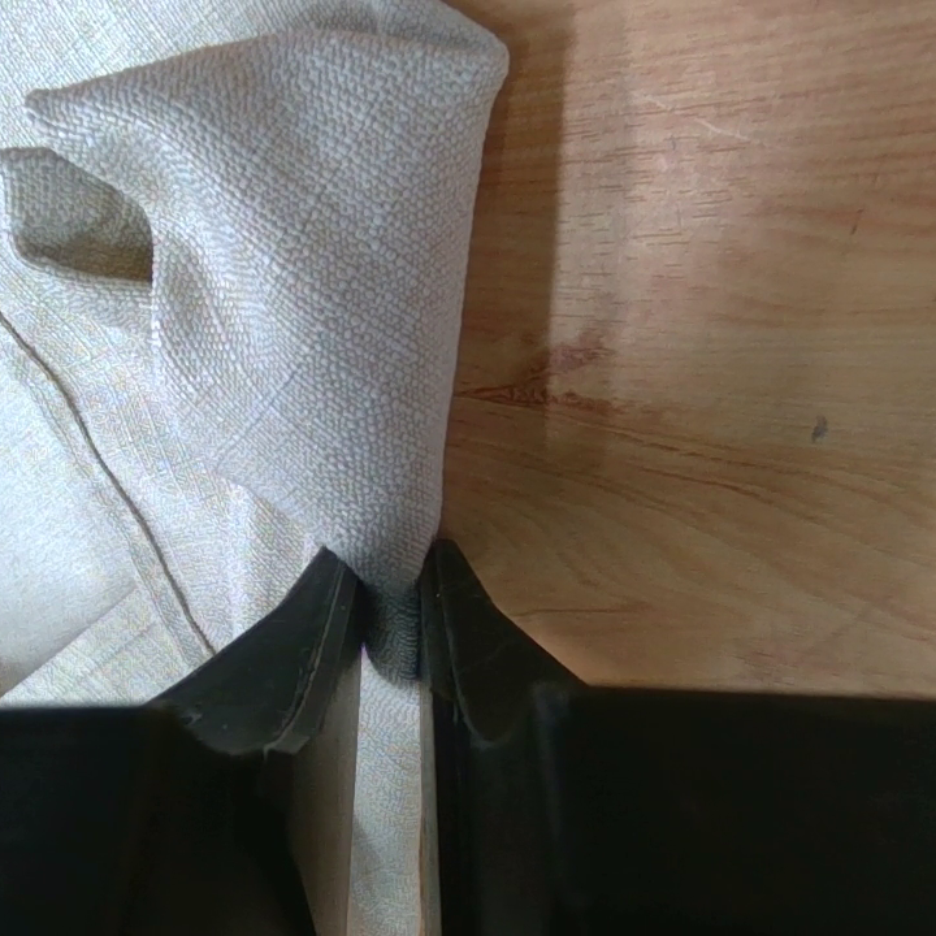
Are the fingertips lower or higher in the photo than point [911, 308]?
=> lower
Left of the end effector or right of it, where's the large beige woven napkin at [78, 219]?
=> left
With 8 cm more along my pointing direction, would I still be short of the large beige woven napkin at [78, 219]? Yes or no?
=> no
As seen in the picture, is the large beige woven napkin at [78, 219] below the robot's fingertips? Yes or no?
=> no
